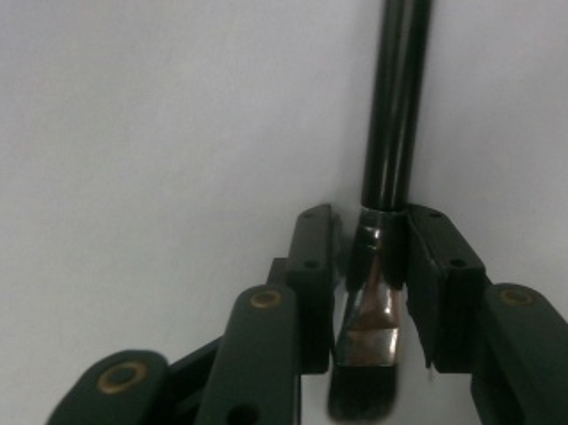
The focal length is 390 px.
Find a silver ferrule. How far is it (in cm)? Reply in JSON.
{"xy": [367, 336], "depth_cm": 8.9}
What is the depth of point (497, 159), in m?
0.102
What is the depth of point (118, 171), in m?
0.102
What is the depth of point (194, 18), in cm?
9.4
